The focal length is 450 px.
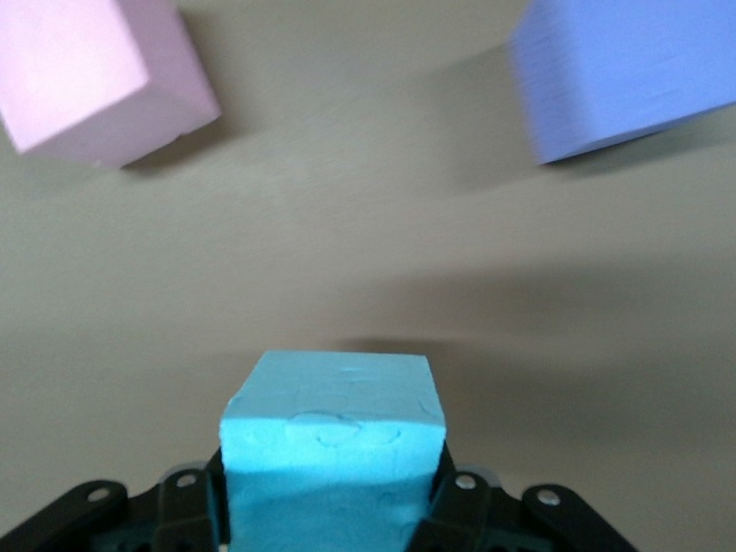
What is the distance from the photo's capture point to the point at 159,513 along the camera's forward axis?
10.1 centimetres

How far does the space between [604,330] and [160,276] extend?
0.240m

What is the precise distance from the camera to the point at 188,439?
259 mm

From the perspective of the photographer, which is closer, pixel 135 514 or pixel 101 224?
pixel 135 514

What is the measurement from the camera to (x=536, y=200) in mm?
222

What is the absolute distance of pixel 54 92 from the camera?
180 millimetres

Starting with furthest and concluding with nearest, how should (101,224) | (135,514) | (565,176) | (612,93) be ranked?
(101,224), (565,176), (612,93), (135,514)

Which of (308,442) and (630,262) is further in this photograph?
(630,262)

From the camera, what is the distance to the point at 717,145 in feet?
0.678

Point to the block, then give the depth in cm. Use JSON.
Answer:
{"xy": [334, 431], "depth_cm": 12.1}

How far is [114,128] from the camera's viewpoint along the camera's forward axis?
0.645 ft

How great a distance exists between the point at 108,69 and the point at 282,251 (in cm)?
11.0

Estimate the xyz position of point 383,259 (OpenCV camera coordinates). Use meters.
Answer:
(0.007, -0.010, 0.235)

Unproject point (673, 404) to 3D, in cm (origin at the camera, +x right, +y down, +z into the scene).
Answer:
(15.4, 6.4, 22.4)

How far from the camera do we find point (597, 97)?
0.160 metres

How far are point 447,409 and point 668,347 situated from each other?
11.5 cm

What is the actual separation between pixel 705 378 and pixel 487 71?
0.188m

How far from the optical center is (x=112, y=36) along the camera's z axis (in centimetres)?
17.4
